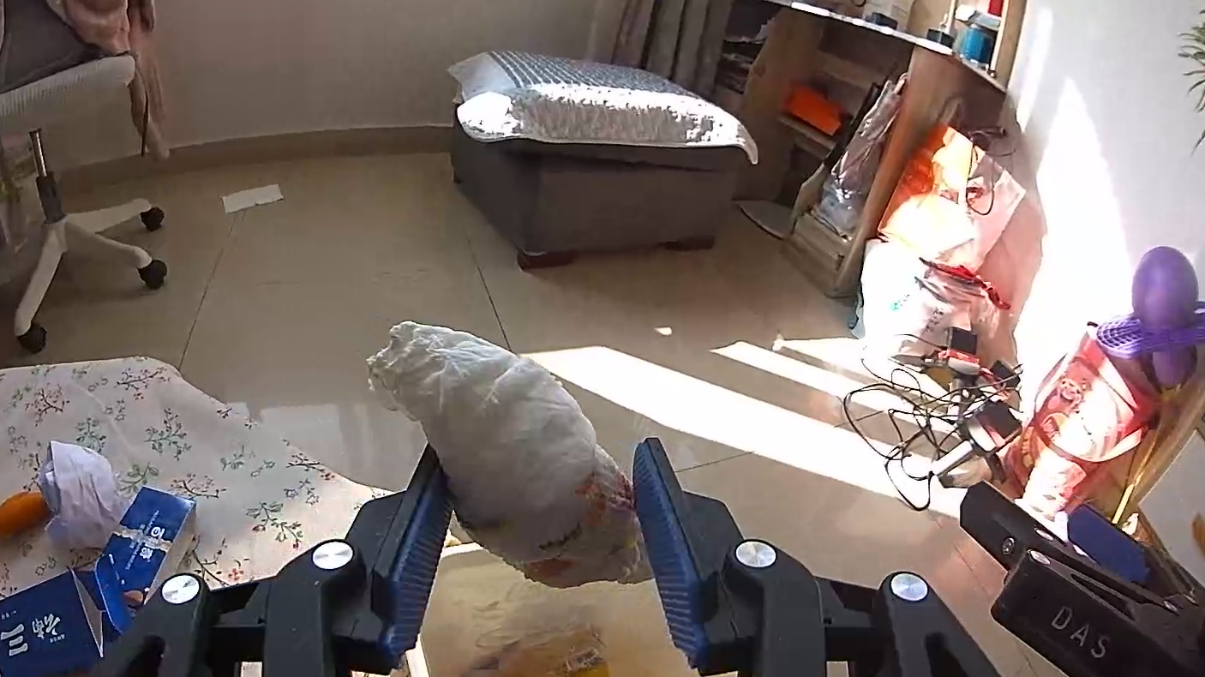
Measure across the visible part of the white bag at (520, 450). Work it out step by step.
Physical span ≈ 3.3 cm
Edges: (453, 496), (581, 411)
Apparent span = √((581 − 453)² + (496 − 411)²) = 154 px
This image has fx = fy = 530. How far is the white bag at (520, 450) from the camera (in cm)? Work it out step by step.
Depth = focal length × physical span / apparent span = 530 × 3.3 / 154 = 11.4 cm
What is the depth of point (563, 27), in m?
1.547
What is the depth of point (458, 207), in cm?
133.5
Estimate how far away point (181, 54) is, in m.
1.210
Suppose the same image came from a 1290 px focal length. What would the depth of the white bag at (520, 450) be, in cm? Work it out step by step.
Depth = focal length × physical span / apparent span = 1290 × 3.3 / 154 = 27.6 cm
